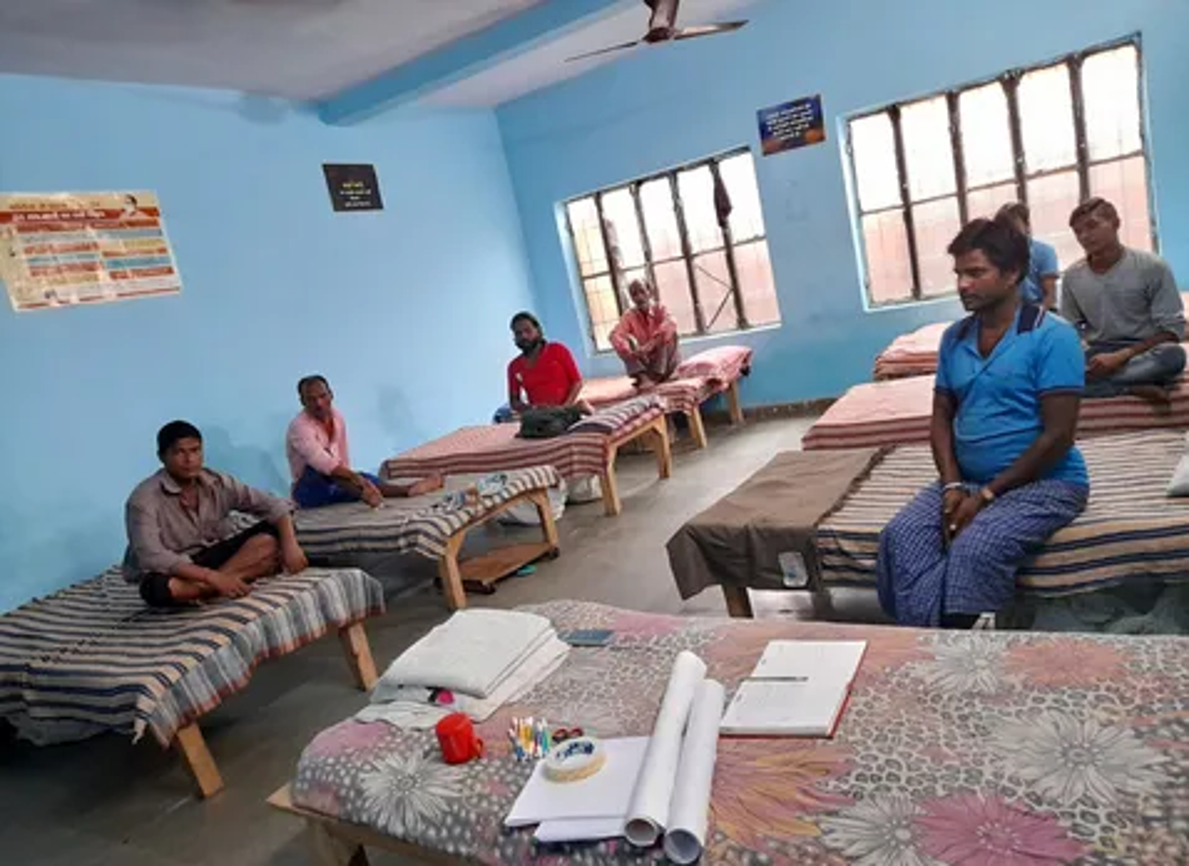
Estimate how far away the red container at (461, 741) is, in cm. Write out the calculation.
Edge pixels: (448, 714), (467, 763)
Real size ~ 11.4 cm
Apparent size = sqrt((467 - 448)**2 + (763 - 714)**2) = 53 px
Focal length ~ 780 px
Depth = focal length * real size / apparent size = 780 * 11.4 / 53 = 167.8 cm
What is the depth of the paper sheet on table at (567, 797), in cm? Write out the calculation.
Edge pixels: (505, 825), (647, 737)
Real size ~ 31.3 cm
Apparent size = sqrt((647 - 505)**2 + (825 - 737)**2) = 167 px
Depth = focal length * real size / apparent size = 780 * 31.3 / 167 = 146.2 cm
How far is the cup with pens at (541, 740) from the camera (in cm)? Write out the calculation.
Edge pixels: (508, 733), (584, 733)
Real size ~ 16.2 cm
Apparent size = 584 - 508 = 76 px
Depth = focal length * real size / apparent size = 780 * 16.2 / 76 = 166.3 cm
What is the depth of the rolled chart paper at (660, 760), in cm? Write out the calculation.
Edge pixels: (690, 650), (639, 847)
Real size ~ 37.4 cm
Apparent size = sqrt((690 - 639)**2 + (847 - 650)**2) = 203 px
Depth = focal length * real size / apparent size = 780 * 37.4 / 203 = 143.7 cm
